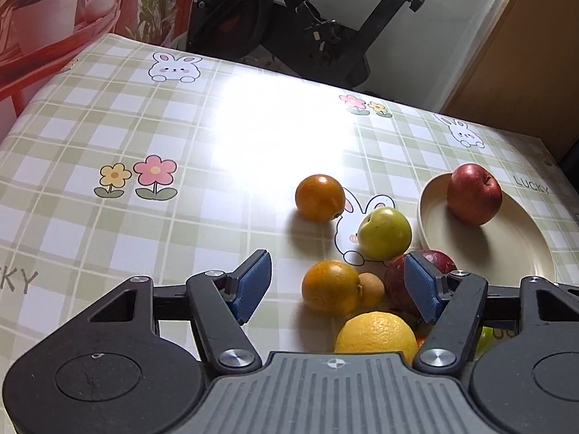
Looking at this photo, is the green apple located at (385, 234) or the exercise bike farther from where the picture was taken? The exercise bike
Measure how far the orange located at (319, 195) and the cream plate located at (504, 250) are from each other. 23.2 centimetres
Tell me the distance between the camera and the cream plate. 35.4 centimetres
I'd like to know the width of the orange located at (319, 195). 4.2 centimetres
